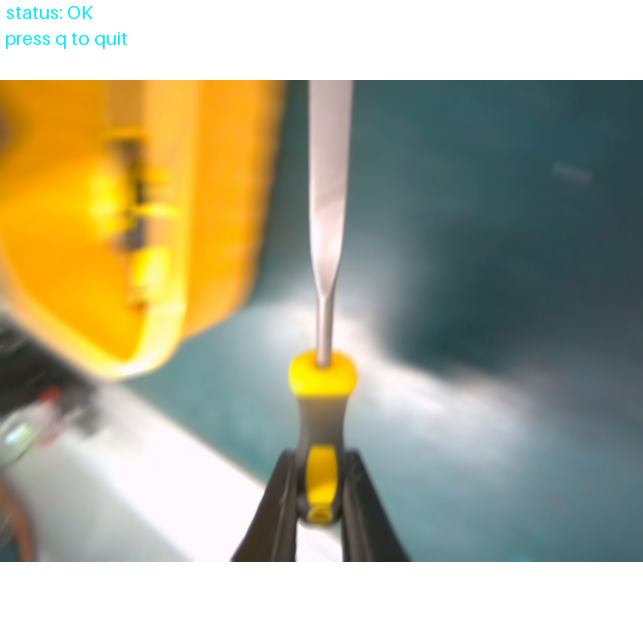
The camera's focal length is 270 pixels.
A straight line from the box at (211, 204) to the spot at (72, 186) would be twelve centimetres long.
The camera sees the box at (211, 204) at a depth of eleven centimetres.
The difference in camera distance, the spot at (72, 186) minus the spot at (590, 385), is four centimetres.
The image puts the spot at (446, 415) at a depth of fourteen centimetres.
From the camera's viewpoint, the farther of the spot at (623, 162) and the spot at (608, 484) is the spot at (608, 484).
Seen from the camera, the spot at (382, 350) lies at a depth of fifteen centimetres.
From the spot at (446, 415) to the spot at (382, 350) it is four centimetres.
